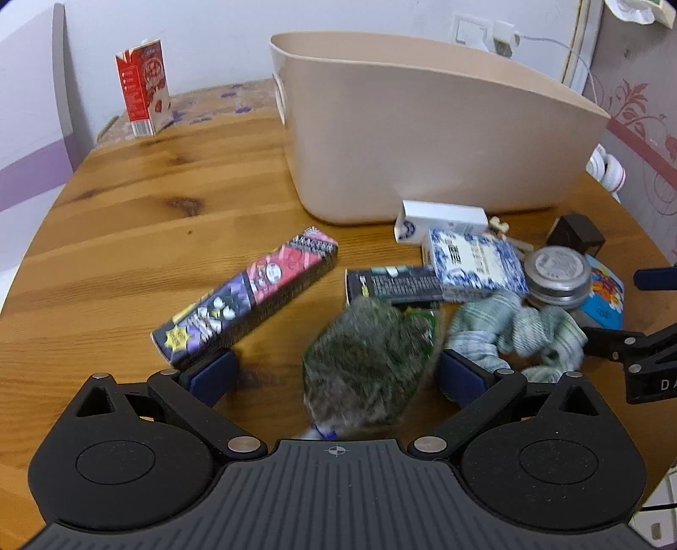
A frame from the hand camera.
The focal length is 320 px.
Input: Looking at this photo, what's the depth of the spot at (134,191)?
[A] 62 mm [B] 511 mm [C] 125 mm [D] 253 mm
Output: [D] 253 mm
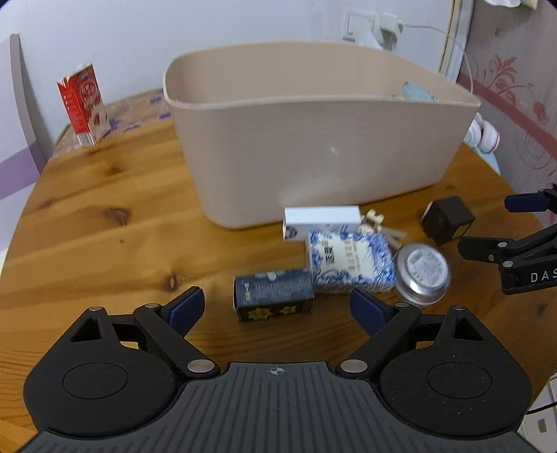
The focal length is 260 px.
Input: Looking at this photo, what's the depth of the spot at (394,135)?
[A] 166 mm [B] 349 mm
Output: [A] 166 mm
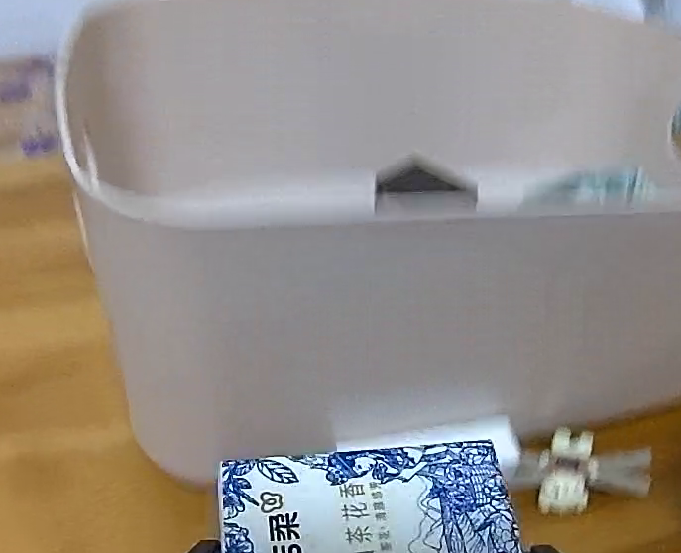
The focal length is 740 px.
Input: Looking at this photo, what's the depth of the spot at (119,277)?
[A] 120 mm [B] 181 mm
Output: [B] 181 mm
